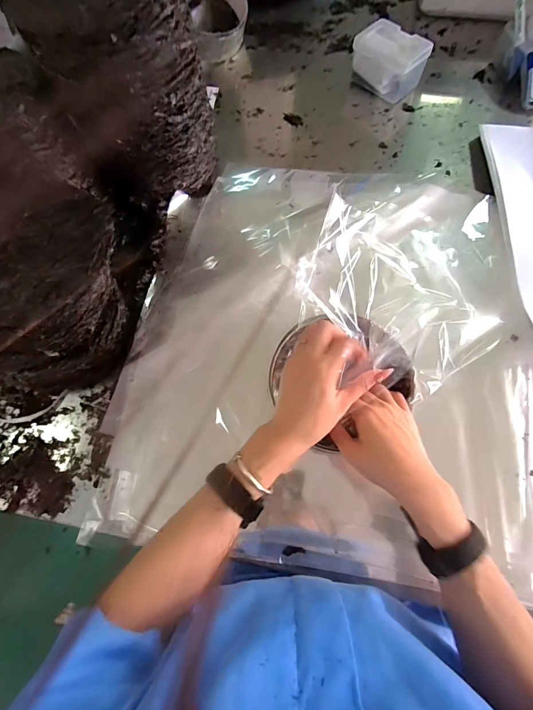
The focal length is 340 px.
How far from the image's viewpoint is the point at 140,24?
37.1 cm

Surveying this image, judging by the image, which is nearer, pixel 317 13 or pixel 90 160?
pixel 90 160

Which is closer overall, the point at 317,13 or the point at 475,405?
the point at 475,405

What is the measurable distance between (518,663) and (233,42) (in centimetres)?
105.9

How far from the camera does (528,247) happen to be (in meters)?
0.53

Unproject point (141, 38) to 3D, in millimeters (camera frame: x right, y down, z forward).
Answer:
(-138, -350, 377)

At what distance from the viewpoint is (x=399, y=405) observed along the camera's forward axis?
0.41 meters

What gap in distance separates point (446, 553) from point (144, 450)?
1.213 ft

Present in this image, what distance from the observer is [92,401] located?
0.50m

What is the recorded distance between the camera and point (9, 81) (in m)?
0.45

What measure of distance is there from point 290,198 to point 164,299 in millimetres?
280

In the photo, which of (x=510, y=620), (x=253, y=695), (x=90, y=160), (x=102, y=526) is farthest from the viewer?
(x=90, y=160)

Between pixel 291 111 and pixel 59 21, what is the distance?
17.23 inches

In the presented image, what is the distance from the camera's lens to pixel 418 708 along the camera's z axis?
0.684ft

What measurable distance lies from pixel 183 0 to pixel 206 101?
117 mm

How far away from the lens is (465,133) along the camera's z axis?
2.139ft

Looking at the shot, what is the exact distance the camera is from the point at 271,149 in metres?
0.65

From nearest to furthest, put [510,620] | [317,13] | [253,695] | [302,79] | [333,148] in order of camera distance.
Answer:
[253,695] → [510,620] → [333,148] → [302,79] → [317,13]

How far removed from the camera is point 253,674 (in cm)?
21.6

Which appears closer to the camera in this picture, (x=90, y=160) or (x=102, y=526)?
(x=102, y=526)

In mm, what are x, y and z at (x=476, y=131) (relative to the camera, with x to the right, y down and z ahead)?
(399, -425, 648)

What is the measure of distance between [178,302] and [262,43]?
2.221 feet

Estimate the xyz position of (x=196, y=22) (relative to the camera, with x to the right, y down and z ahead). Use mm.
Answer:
(-161, -765, 785)
